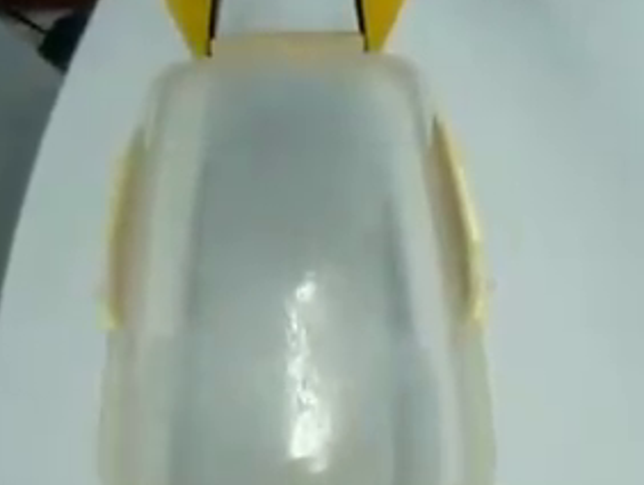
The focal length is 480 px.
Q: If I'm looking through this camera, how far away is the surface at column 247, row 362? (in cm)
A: 18.3 cm.
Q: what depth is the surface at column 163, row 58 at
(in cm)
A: 33.9 cm.
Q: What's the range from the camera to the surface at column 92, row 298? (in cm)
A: 24.7 cm.
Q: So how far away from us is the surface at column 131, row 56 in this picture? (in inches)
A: 13.5 in.
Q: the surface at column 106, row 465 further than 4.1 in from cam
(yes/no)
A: Yes.
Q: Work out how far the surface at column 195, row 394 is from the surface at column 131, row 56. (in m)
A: 0.285 m.
